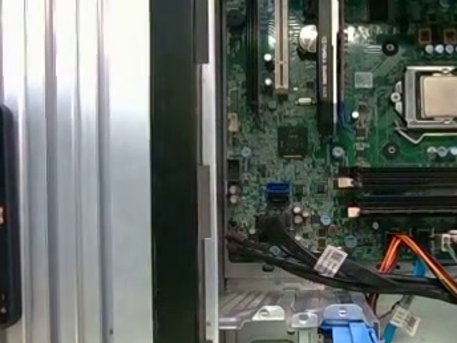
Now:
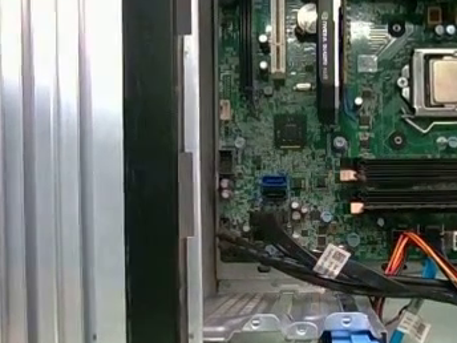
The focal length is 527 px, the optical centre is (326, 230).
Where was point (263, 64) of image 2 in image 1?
[268, 81]
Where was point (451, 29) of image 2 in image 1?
[439, 49]
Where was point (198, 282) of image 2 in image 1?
[214, 277]
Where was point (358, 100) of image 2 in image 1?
[354, 114]
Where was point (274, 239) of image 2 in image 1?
[278, 241]
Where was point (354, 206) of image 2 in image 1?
[351, 211]
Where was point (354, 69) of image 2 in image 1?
[351, 85]
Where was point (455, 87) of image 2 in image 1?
[443, 101]
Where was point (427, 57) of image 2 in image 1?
[418, 74]
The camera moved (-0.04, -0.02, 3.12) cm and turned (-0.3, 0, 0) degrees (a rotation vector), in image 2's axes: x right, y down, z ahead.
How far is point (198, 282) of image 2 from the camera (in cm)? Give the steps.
Same point in image 1: (214, 277)
Lens distortion: small
Corrected for the turn = (214, 277) rotated by (0.3, 0, 0) degrees = (214, 274)
Parallax in x = 214 - 198 = 16 px
Pixels from centre = 214 - 326 = -112 px
Depth = (focal length × move right - pixels from centre × move ahead) / parallax = (527 × (-0.04) - (-112) × 3.12) / 16 = (-21.08 - (-349.44)) / 16 = 328.36 / 16 = 20.5 cm
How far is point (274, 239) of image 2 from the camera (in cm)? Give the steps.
Same point in image 1: (278, 241)
Lens distortion: small
Corrected for the turn = (278, 241) rotated by (0.3, 0, 0) degrees = (278, 238)
Parallax in x = 278 - 274 = 4 px, too small to triangulate
Estimated depth ≈ 29.9 cm
